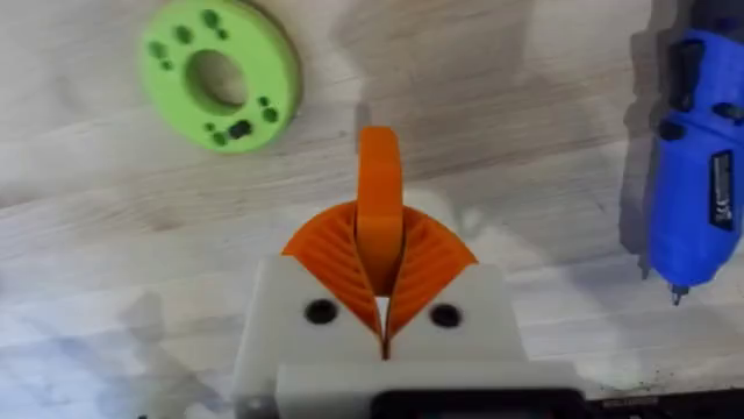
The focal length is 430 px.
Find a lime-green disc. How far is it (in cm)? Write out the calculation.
Pixel: (221, 27)
Edge pixels: (142, 76), (299, 76)
Size in pixels = 299 - 142 = 157 px
Actual size ~ 9.0 cm
Depth = focal length * actual size / size in pixels = 430 * 9.0 / 157 = 24.6 cm
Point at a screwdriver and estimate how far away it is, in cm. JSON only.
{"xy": [699, 184], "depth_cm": 22.7}
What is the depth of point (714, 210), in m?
0.231
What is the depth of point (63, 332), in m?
0.395
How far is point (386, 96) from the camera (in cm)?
25.8
